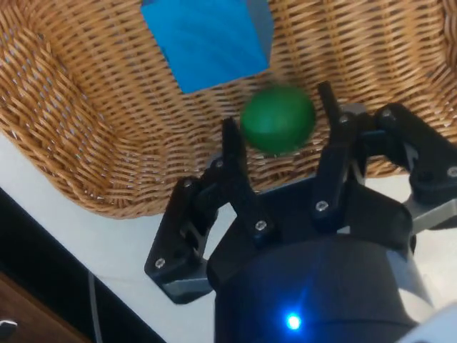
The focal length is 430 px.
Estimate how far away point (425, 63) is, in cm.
26.8
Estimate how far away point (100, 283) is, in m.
0.580
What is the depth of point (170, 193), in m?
0.316
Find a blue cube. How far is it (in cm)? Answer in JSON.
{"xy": [208, 39], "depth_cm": 21.0}
